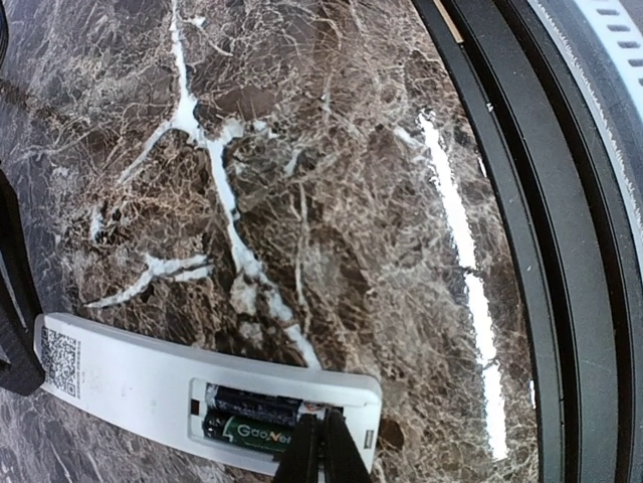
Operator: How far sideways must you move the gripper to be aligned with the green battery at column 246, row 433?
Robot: Left by 2.4 cm
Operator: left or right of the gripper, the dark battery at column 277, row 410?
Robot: Left
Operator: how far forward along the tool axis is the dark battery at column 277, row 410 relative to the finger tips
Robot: 0.7 cm
